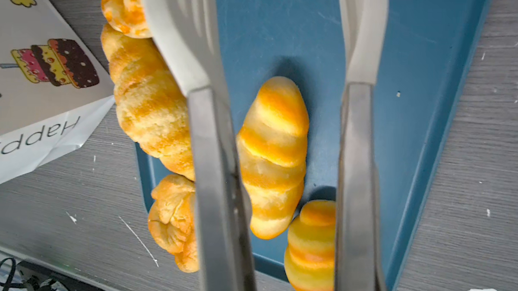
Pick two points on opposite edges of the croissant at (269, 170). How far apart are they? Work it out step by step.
Actual span: about 12.7 cm
Endpoints: (265, 239), (276, 77)
Apparent span = sqrt((276 - 265)^2 + (239 - 77)^2) = 162 px
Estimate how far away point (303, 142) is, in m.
0.21
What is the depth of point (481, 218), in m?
0.21
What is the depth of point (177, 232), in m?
0.26
